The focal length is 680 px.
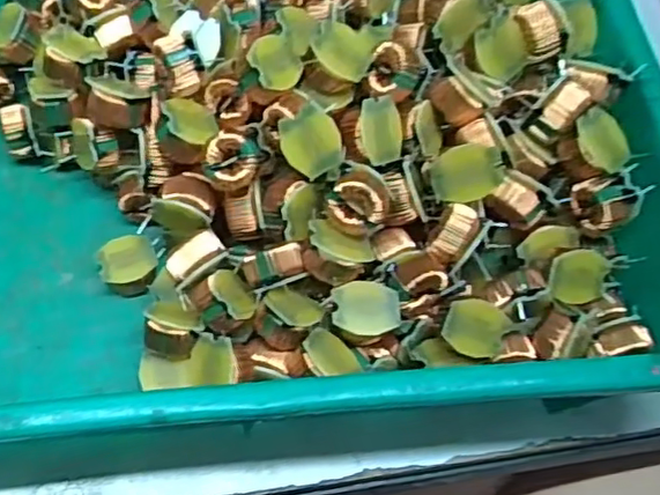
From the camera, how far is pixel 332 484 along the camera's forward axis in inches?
12.89

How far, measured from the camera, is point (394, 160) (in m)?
0.338

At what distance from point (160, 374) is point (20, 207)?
0.135 meters

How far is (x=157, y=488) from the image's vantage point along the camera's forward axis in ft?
1.009

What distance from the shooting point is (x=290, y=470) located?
32.5cm

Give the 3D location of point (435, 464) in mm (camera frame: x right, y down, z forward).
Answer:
(49, 107, 340)

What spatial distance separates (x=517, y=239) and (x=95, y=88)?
0.747 feet

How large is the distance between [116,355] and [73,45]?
0.534ft

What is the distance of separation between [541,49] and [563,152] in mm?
53

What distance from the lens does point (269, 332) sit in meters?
0.315

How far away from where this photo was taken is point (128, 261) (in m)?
0.338

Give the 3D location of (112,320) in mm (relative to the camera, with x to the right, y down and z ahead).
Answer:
(-115, 39, 339)

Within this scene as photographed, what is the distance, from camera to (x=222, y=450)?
0.315 metres

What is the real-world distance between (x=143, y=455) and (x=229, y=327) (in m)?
0.074

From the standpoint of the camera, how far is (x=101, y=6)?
1.169 feet

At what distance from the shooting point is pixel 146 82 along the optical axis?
0.358 m

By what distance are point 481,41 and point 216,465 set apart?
248 millimetres

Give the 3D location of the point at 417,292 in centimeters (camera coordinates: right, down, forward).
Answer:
(3.7, 2.2, 32.4)
